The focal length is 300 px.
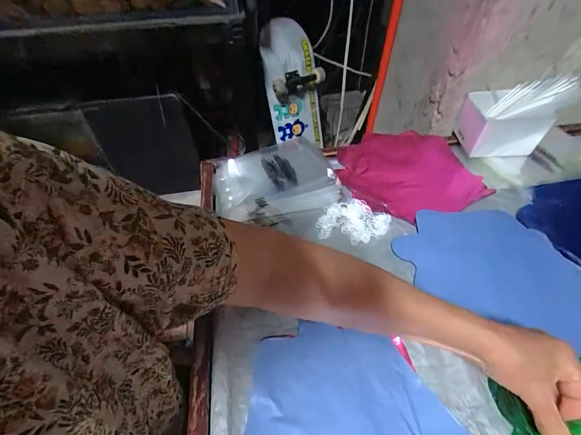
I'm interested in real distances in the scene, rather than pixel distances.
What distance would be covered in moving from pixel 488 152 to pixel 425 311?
1.413 ft

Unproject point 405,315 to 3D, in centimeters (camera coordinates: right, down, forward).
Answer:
(11.2, 9.5, 29.6)

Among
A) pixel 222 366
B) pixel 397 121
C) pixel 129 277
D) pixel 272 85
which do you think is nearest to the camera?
pixel 129 277

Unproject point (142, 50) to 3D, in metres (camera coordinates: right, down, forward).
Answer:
(-0.409, -0.463, 0.841)

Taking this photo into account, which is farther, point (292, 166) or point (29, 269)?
point (292, 166)

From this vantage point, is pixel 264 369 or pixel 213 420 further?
pixel 264 369

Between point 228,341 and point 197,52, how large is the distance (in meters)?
0.801

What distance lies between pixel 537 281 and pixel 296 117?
93.9cm

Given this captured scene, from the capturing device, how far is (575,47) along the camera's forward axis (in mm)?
549

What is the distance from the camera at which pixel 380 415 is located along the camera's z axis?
32.0 cm

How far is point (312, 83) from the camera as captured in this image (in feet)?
3.633

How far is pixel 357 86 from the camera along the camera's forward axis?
1.696 metres

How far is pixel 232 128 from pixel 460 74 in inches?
31.66

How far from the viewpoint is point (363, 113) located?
101.9 cm

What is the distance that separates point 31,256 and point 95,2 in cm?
80.2

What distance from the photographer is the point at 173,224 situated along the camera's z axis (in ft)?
0.755

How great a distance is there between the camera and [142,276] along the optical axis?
0.713 feet

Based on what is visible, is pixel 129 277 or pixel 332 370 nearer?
pixel 129 277

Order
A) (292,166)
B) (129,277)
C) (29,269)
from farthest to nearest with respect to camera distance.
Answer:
(292,166), (129,277), (29,269)

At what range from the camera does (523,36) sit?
52.4 cm

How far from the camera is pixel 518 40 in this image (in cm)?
52.9

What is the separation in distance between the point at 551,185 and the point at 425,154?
21.0 centimetres

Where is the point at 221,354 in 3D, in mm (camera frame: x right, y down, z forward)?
(-80, 159, 353)
